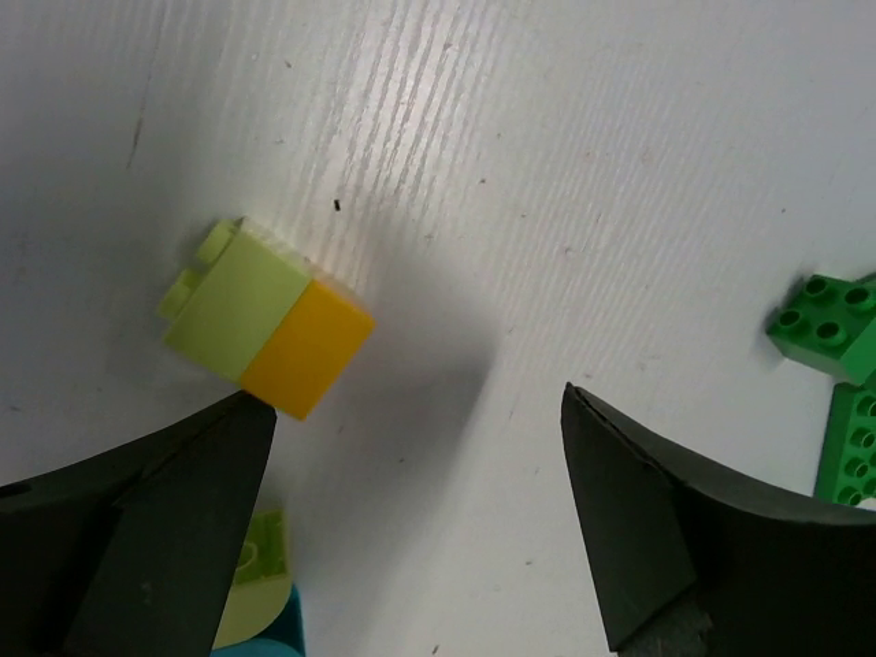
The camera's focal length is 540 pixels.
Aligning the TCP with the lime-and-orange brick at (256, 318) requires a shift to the left.
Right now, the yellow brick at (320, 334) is 1.3 inches from the gripper tips.
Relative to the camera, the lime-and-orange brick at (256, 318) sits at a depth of 4.9 inches.
